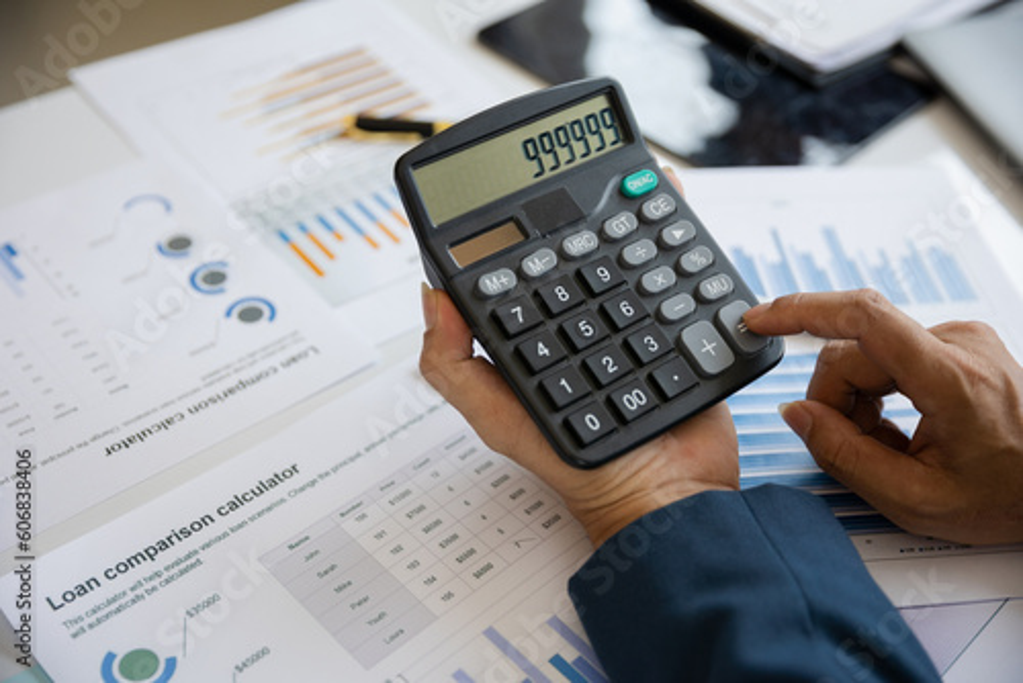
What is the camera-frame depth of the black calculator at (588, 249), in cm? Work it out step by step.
Edge pixels: (475, 114), (677, 426)
True span across the line of sight ≈ 18.8 cm
Apparent span = √((677 − 475)² + (426 − 114)²) = 372 px
Focal length ≈ 950 px
Distance from the camera = focal length × true span ÷ apparent span = 950 × 18.8 ÷ 372 = 48.0 cm
